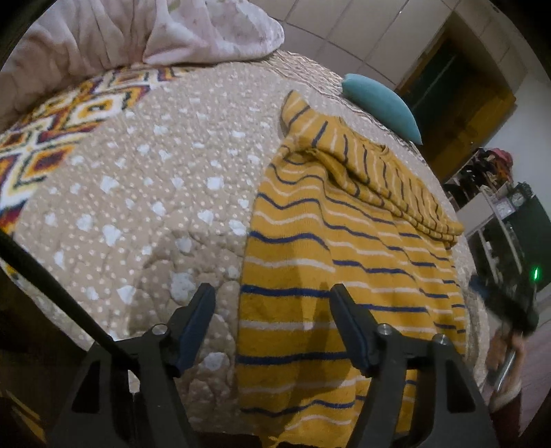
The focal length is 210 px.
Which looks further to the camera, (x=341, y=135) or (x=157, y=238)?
(x=341, y=135)

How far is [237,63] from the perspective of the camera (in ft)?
1.49

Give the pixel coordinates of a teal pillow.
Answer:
[382,100]

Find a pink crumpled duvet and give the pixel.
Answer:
(137, 31)

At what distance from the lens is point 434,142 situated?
2298 millimetres

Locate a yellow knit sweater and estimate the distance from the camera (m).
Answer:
(330, 272), 0.145 m

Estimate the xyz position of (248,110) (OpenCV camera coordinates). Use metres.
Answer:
(-0.037, -0.192, 0.293)

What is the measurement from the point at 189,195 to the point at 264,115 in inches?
8.60

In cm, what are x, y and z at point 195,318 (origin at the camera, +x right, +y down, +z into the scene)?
(-3.3, 3.6, 8.1)

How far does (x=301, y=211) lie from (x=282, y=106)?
0.29 metres

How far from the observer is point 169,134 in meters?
0.19

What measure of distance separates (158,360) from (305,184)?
0.19m

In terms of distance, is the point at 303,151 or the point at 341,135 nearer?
the point at 303,151

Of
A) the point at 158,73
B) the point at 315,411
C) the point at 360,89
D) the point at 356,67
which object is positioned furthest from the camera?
the point at 356,67

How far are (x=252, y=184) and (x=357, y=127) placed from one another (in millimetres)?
438

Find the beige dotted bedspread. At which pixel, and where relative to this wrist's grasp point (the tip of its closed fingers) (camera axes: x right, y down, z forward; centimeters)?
(155, 192), offset (-9.0, -6.6, 1.5)

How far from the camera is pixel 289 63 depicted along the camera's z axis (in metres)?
0.78

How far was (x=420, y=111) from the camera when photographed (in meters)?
2.24

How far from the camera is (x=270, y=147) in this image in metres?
0.25

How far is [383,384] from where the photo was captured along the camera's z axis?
0.05 metres

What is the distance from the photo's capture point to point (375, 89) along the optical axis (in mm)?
656
